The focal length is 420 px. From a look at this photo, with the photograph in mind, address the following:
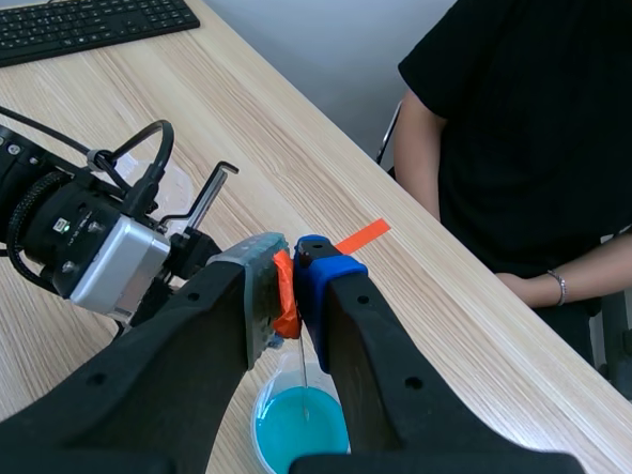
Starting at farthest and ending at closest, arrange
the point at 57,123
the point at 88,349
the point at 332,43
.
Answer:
1. the point at 332,43
2. the point at 57,123
3. the point at 88,349

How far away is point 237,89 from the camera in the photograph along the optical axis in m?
0.648

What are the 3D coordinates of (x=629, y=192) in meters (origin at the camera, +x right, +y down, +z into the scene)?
(0.440, -0.063, 0.565)

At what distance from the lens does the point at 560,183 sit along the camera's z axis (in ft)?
1.950

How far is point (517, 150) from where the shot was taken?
2.007 feet

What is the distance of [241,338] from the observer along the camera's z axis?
10.5cm

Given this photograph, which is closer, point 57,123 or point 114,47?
point 57,123

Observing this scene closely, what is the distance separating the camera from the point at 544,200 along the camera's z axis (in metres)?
0.617

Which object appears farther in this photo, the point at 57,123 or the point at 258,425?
the point at 57,123

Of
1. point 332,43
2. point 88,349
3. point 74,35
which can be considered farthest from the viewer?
point 332,43

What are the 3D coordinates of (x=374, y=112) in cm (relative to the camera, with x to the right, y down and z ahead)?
(14.3, -30.0, 101.1)

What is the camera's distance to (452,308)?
0.480 metres

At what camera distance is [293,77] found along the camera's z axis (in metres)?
0.944

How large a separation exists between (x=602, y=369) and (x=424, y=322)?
107.0 cm

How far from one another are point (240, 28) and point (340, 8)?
8.17 inches

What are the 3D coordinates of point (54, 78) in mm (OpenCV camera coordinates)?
(-374, -226, 606)

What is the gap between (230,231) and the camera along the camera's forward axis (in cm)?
50.0

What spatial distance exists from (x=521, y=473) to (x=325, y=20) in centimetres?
91.8

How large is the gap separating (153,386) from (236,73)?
672 mm

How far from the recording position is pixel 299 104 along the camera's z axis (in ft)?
2.128

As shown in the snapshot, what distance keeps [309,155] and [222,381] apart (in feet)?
1.684

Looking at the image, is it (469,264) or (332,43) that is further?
(332,43)

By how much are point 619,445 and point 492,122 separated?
1.466 feet
